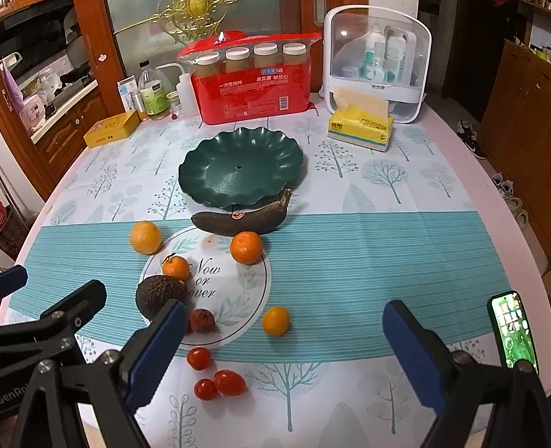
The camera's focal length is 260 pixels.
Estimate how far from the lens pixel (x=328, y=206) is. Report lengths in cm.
About 42.1 centimetres.
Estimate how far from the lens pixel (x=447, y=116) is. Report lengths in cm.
About 212.5 centimetres.
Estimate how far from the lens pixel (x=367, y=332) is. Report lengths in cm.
About 28.6 centimetres.
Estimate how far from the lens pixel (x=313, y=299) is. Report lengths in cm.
About 32.2 centimetres.
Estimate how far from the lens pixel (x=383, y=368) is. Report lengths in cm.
About 25.3 centimetres.
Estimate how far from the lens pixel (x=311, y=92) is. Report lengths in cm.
About 72.9 centimetres.
